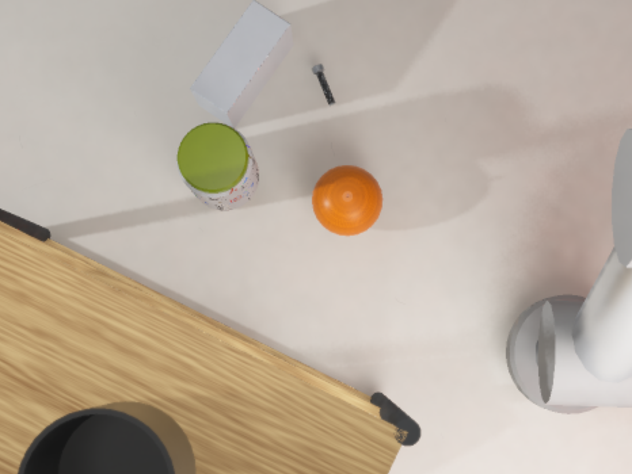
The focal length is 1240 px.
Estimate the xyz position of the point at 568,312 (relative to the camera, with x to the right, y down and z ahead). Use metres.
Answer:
(0.206, 0.061, 1.010)

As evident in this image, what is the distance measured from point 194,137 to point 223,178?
4.5cm

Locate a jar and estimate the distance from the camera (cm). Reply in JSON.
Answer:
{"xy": [217, 165], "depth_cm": 110.2}

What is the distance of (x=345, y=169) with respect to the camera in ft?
3.863

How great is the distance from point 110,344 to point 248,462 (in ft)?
0.348

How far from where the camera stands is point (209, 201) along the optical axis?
1151 millimetres

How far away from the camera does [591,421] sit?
120.4 centimetres

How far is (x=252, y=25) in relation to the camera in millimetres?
1161

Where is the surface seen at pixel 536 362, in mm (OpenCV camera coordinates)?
(209, 119, 1173)

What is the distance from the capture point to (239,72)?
115.7 cm

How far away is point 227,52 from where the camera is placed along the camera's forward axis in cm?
115.9

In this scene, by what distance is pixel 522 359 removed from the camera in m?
1.176

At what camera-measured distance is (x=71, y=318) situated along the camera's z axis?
73.3cm

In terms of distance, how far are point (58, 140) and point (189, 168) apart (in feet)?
0.657
